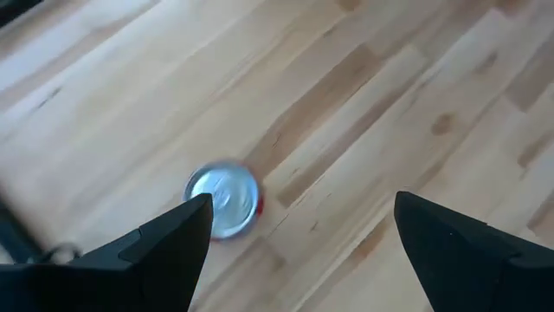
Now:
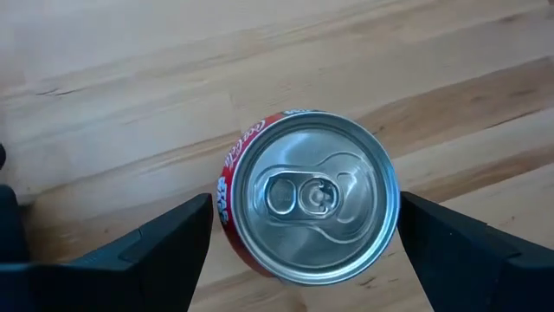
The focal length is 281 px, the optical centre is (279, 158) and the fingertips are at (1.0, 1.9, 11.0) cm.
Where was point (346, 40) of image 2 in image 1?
[237, 92]
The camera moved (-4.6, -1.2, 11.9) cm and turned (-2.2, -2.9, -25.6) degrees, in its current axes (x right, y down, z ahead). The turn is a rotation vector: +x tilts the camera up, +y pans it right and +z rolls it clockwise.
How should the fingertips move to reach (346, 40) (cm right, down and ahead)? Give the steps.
Same point in image 1: (237, 92)
Lens distortion: small
Without the rotation = (237, 92) rotated by (2.2, 2.9, 25.6) degrees = (286, 72)
Disparity in x = 286 - 346 = -60 px
Pixels from centre = 286 - 279 = 7 px
Depth = (focal length × move right - pixels from centre × move ahead) / disparity = (281 × (-4.6) - 7 × 11.9) / (-60) = (-1292.6 - 83.3) / (-60) = -1375.9 / (-60) = 22.9 cm
Right of the camera = (x - centre x) × depth / focal length = (346 - 279) × 22.9 / 281 = 5.5 cm
Down from the camera = (y - centre y) × depth / focal length = (40 - 158) × 22.9 / 281 = -9.6 cm
Offset = (right, down, depth) - fingertips = (5.5, -9.6, 22.9) - (1.0, 1.9, 11.0) = (4.5, -11.5, 11.9) cm
Would closing now pinch that exact spot? no
